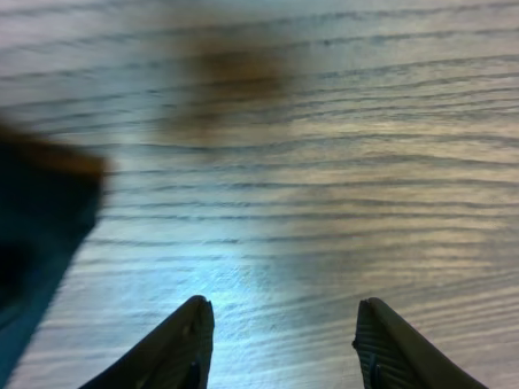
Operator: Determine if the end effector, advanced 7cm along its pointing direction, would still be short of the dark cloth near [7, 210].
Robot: Nope.
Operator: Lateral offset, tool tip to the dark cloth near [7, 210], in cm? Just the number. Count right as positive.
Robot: -9.0
